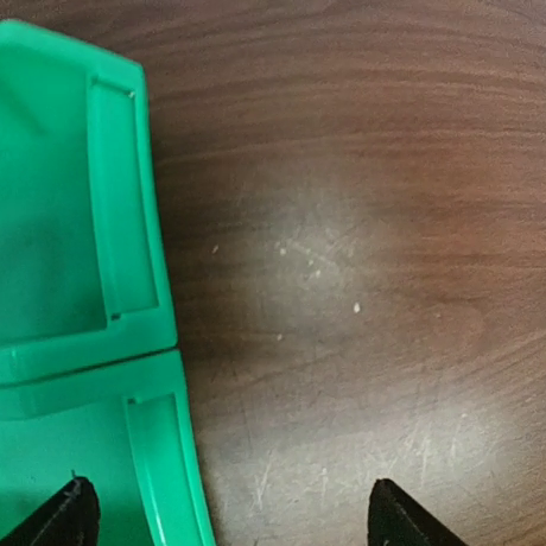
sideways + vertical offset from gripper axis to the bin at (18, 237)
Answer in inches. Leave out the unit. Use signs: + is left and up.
(4.2, 1.6)
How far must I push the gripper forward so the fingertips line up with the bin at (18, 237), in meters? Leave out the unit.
0.109
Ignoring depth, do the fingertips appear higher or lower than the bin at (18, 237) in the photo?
lower
